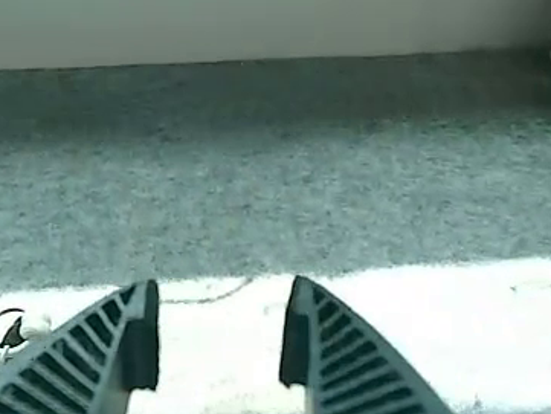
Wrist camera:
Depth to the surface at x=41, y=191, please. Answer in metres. 0.379 m from the camera.
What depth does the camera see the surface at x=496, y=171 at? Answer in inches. I'd estimate 16.5 in.
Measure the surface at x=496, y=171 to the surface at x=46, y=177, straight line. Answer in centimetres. My estimate is 26.4 cm.
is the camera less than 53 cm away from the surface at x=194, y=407 yep
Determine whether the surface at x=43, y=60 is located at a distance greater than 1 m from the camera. nope
